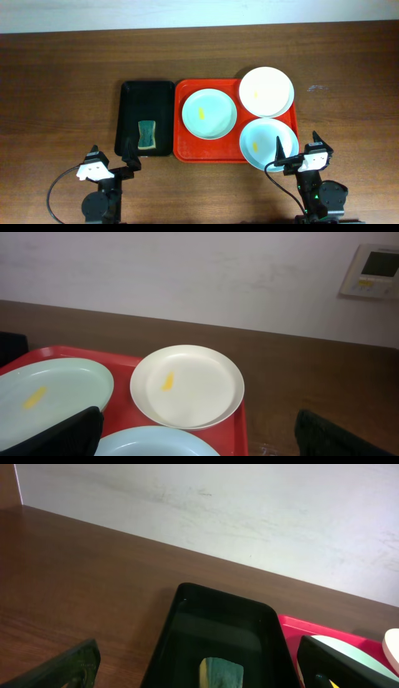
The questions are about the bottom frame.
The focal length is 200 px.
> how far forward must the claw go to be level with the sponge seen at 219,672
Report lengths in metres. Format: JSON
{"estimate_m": 0.099}
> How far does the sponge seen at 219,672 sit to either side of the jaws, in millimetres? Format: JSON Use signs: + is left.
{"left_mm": -25}
